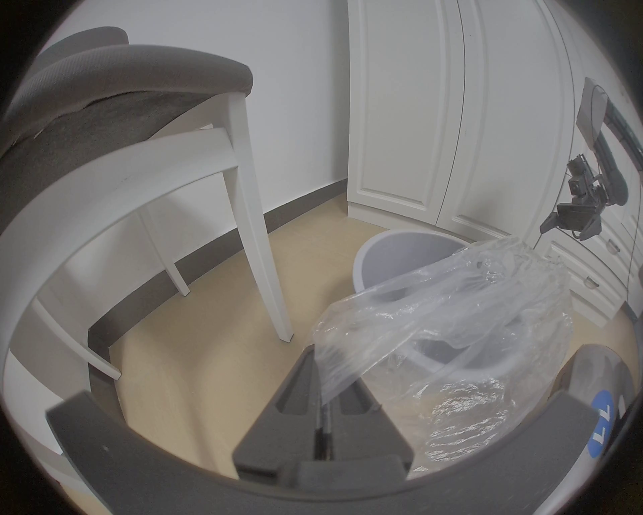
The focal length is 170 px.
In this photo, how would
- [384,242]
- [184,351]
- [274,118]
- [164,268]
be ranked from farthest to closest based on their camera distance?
[274,118] > [164,268] > [184,351] > [384,242]

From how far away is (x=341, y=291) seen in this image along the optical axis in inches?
18.74

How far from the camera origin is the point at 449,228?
1.840 feet

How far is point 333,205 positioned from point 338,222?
0.212m

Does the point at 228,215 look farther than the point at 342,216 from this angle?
No

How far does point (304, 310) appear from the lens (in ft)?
1.402

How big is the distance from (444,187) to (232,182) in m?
0.646

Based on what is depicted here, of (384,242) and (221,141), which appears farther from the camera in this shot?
(384,242)

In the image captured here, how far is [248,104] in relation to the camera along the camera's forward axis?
1.390 ft

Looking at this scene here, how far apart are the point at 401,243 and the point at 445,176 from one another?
1.461 ft

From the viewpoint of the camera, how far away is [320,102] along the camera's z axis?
0.654 m

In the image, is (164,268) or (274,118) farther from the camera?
(274,118)

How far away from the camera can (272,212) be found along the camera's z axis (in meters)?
0.709

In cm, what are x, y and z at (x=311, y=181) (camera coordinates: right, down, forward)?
(-5.0, -39.3, 83.9)

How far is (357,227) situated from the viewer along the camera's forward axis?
75.7cm

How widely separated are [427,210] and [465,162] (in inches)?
8.86

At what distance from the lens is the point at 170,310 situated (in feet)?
1.327

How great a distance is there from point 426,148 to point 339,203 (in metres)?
0.575

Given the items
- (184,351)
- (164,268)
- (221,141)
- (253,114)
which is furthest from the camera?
(253,114)

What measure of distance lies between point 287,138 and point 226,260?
538mm

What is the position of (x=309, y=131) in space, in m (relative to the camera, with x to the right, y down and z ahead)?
(-0.053, -0.583, 0.690)

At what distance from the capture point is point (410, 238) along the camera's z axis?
0.856 ft

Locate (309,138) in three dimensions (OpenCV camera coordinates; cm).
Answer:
(-5.3, -55.8, 71.3)
